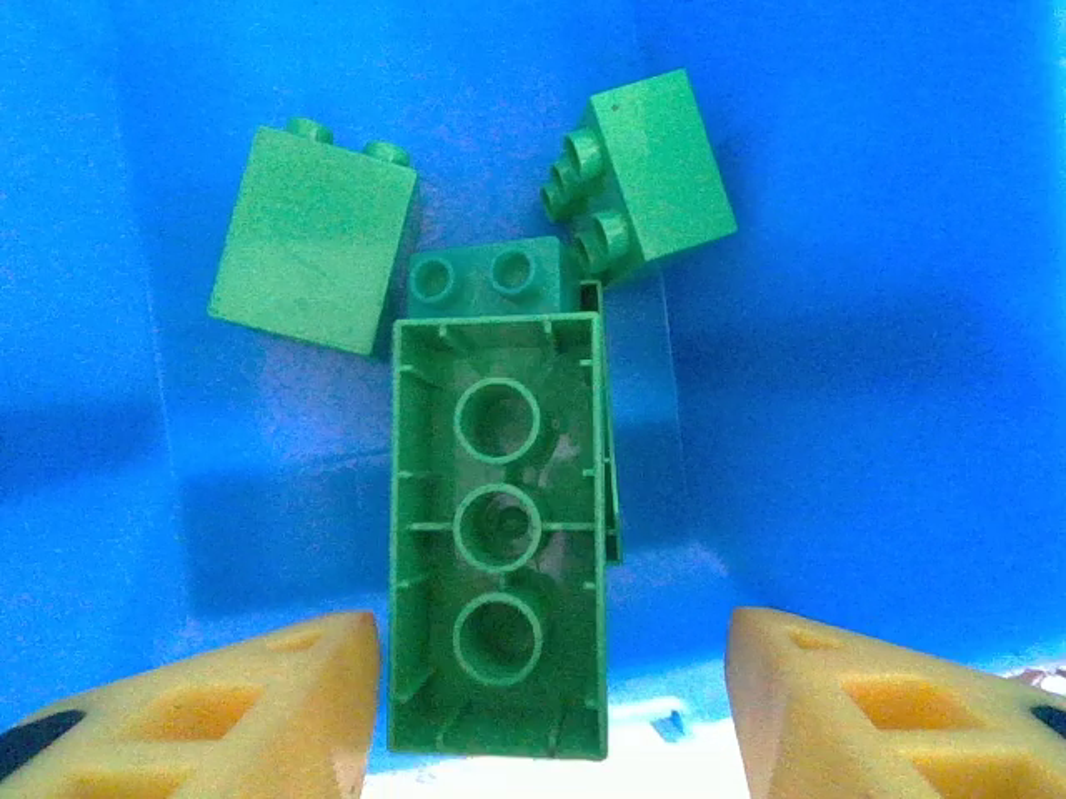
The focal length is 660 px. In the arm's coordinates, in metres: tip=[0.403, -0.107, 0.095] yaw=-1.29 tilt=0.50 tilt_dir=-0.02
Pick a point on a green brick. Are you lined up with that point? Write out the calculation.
Green brick: pixel (497, 650)
Spot straight below the gripper: (545, 635)
Offset right in the image ≈ -0.007 m
Offset up in the image ≈ -0.002 m
Image right, in the arm's axes = (cos(yaw), sin(yaw)) = (cos(-1.29), sin(-1.29)) = (0.277, -0.961)
Image up, in the arm's axes = (-sin(yaw), cos(yaw)) = (0.961, 0.277)
Move = offset right × image right + offset up × image up = -0.007 × (0.277, -0.961) + (-0.002) × (0.961, 0.277) = (-0.004, 0.006) m
Target = tip + move = (0.403, -0.107) + (-0.004, 0.006) = (0.399, -0.101) m
Distance to move = √((-0.004)² + 0.006²) = 0.007 m
Lined up (within 0.02 m)? 0.007 < 0.02, so yes
